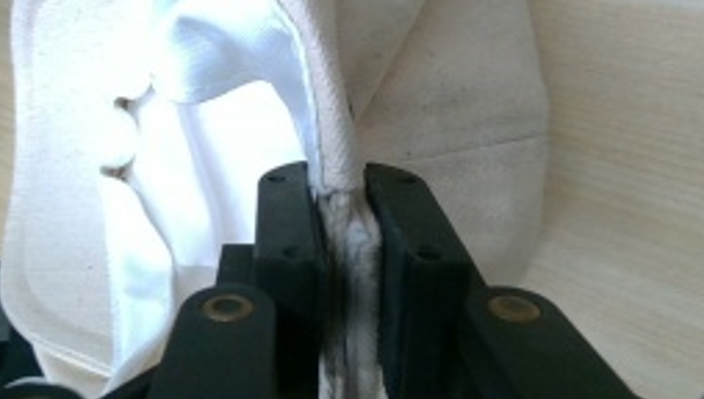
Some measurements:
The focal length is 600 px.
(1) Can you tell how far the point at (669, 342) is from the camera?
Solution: about 18.2 cm
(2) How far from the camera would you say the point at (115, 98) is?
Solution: about 24.6 cm
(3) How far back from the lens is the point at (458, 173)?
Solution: about 16.4 cm
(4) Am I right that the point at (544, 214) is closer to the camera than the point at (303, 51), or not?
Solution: no
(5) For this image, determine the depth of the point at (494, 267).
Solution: about 17.6 cm
